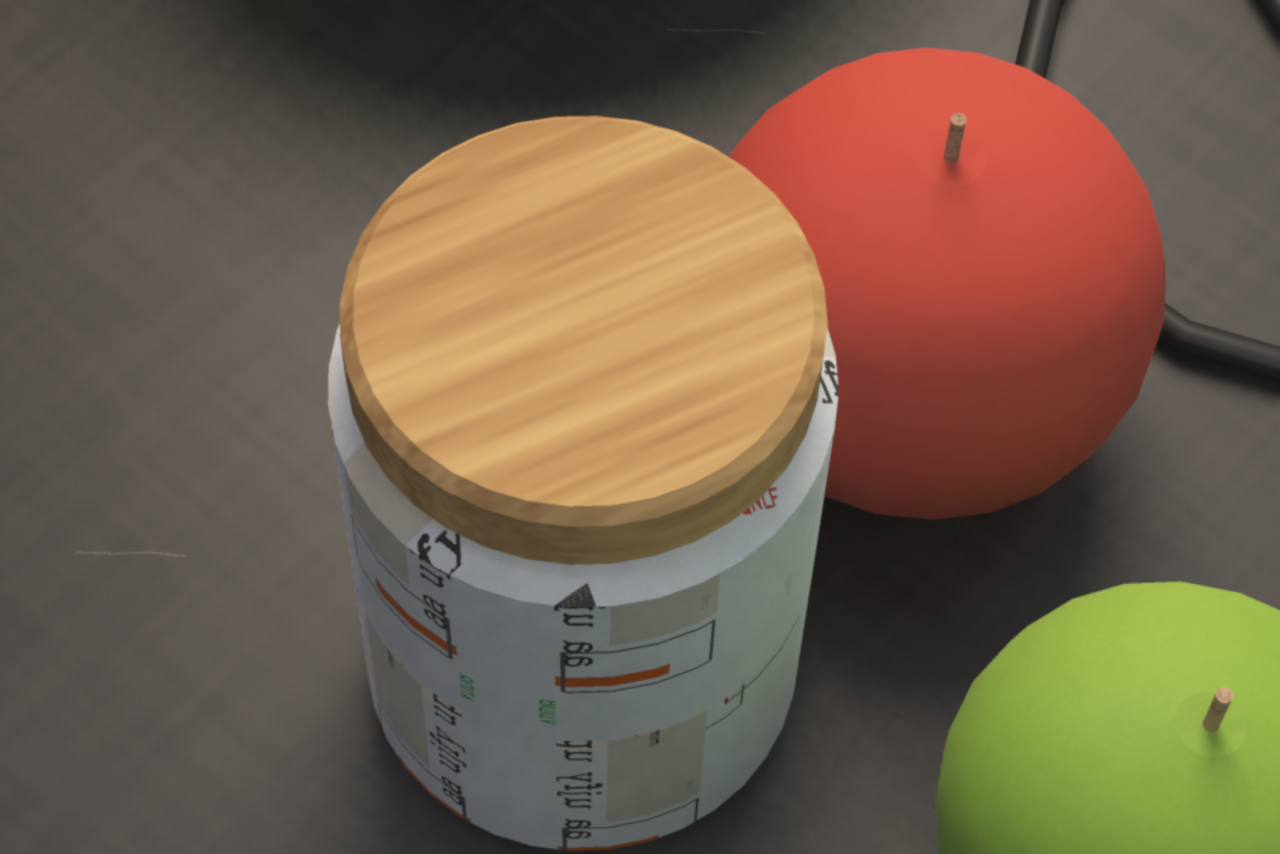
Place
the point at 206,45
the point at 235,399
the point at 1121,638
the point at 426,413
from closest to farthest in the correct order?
the point at 426,413 < the point at 1121,638 < the point at 235,399 < the point at 206,45

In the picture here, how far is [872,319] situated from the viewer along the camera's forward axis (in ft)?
1.484

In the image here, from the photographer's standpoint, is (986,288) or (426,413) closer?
(426,413)

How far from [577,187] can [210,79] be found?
174 mm

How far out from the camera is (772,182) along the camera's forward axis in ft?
1.528

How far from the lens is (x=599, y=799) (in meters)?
0.451

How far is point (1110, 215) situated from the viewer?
0.462m

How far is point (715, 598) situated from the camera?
402 mm

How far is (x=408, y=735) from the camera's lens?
46.1 cm

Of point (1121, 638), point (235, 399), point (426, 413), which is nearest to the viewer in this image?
point (426, 413)

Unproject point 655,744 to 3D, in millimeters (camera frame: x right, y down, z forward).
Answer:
(2, 49, 437)

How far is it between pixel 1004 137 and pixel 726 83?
0.108 metres

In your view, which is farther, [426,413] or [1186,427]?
[1186,427]

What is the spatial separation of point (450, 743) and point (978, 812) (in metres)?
0.084

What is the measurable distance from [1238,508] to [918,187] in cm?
10.1

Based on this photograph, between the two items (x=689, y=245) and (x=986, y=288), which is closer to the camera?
(x=689, y=245)

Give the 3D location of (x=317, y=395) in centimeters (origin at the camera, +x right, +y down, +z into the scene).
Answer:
(-5.9, -0.6, 52.0)

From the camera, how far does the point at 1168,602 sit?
43.3 centimetres

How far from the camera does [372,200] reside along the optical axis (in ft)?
1.779

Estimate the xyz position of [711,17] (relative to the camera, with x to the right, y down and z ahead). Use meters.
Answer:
(0.014, -0.082, 0.567)

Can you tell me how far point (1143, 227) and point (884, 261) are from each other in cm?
4.8

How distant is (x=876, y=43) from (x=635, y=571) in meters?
0.203

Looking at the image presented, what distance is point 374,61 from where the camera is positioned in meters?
0.559
